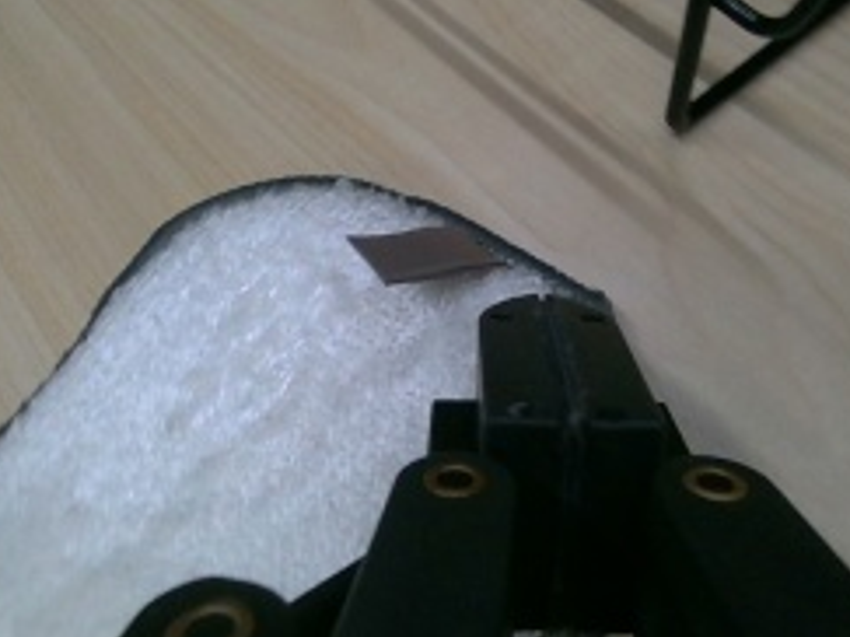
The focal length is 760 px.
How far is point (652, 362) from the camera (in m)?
0.131
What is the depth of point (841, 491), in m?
0.118
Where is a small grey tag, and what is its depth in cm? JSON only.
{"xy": [425, 253], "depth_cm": 13.5}
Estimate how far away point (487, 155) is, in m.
0.156
